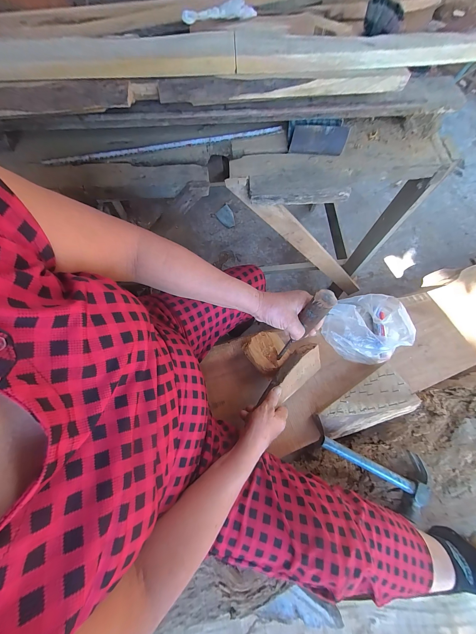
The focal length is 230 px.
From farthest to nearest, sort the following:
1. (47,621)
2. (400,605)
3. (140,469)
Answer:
(400,605) > (140,469) > (47,621)

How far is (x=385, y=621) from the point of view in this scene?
46.3 centimetres

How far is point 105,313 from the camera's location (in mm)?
197

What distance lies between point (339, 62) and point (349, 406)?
609 mm

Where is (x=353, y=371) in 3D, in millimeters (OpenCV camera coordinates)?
(297, 145, 607)

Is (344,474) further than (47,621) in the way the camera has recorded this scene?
Yes

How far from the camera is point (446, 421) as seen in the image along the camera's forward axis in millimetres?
581

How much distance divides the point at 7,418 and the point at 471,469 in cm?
87.0

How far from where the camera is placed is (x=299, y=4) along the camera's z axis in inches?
17.76

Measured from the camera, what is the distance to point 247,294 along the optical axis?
350 mm

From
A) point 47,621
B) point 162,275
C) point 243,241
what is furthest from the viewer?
point 243,241

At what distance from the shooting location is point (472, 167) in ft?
4.901

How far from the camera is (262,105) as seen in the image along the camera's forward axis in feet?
1.377

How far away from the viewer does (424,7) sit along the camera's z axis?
0.488 meters

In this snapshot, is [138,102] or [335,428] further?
[335,428]

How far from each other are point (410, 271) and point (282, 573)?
4.182ft

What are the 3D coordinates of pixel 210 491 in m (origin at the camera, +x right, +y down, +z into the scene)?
(-0.038, 0.233, 0.295)

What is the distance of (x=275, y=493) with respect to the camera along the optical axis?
0.336m

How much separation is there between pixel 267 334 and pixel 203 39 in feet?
1.751

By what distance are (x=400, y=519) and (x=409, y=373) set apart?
0.344m

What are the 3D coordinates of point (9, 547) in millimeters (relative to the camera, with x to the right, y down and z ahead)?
(-125, 127, 116)

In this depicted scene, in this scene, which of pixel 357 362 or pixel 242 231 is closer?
pixel 357 362

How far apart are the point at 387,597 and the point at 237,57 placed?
2.821 ft
